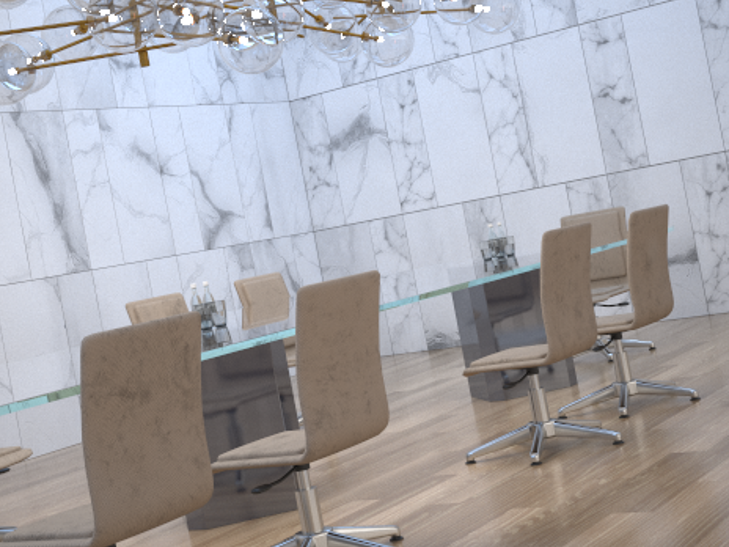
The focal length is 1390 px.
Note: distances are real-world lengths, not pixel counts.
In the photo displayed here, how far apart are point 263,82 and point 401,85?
52.1 inches

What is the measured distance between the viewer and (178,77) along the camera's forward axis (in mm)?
11807

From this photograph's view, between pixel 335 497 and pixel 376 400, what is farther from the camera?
pixel 335 497

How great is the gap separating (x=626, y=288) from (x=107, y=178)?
4124mm

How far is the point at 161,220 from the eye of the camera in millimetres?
11378

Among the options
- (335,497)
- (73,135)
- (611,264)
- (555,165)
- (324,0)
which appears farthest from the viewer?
(555,165)

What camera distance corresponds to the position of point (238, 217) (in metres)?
12.2

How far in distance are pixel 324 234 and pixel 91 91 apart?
3007 millimetres

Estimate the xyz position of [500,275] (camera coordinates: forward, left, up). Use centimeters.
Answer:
(645, -62, -1)

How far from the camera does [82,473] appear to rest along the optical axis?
8.58 metres

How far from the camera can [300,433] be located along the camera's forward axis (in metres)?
5.07

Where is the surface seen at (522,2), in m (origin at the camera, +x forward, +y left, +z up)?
(11.70, -1.33, 2.28)

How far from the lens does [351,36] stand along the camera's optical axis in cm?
753

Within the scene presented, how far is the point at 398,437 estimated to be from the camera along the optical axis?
768cm

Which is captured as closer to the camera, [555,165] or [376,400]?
[376,400]

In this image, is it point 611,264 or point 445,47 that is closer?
point 611,264

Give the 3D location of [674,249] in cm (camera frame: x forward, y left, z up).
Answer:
(1126, -248, 20)

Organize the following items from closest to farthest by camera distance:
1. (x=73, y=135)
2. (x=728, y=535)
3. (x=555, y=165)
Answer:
1. (x=728, y=535)
2. (x=73, y=135)
3. (x=555, y=165)

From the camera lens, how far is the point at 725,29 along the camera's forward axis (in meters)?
10.8

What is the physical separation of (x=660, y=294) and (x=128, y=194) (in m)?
5.24

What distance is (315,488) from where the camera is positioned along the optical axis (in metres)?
4.92

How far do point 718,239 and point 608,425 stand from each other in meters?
4.62

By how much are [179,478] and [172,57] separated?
26.9 ft
